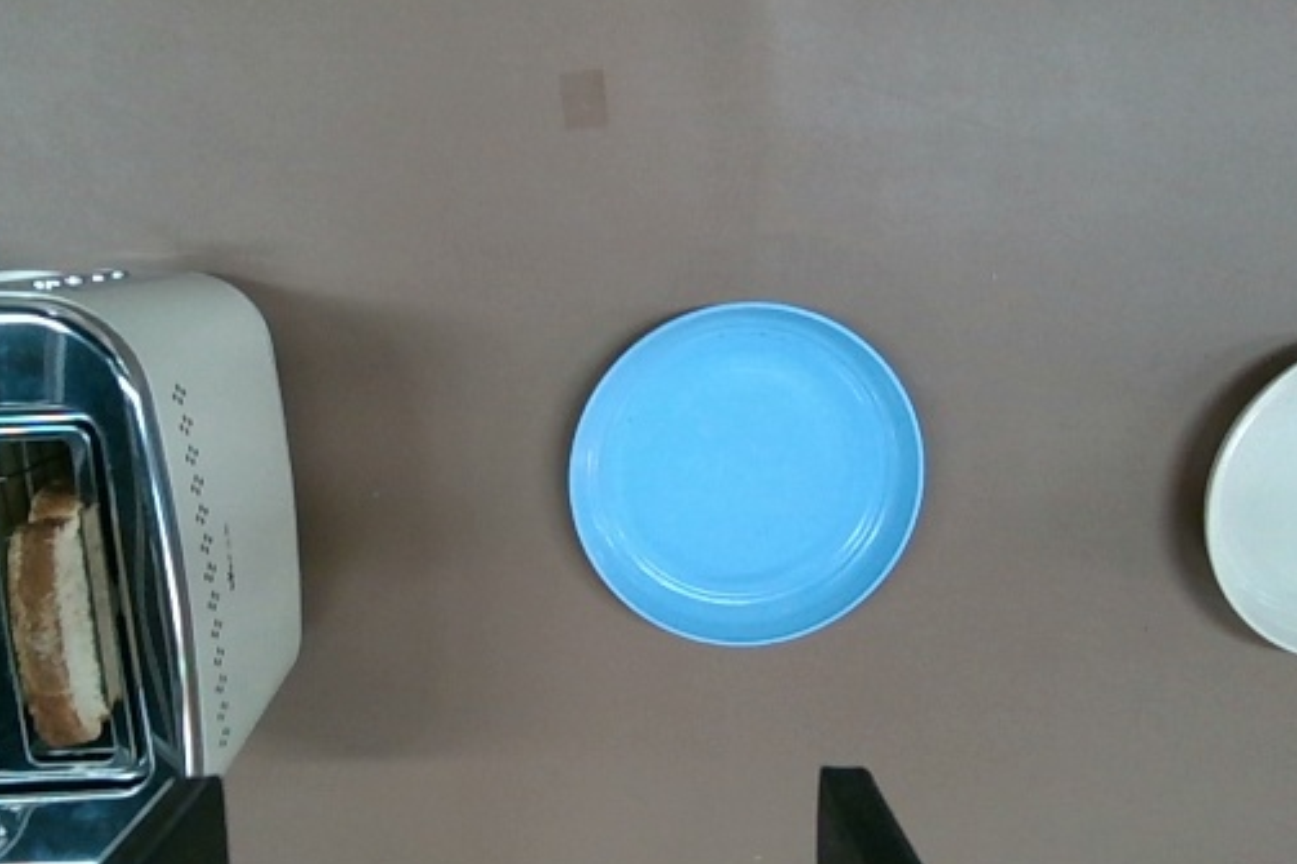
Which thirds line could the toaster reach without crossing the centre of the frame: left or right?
Left.

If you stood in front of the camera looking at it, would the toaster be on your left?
No.

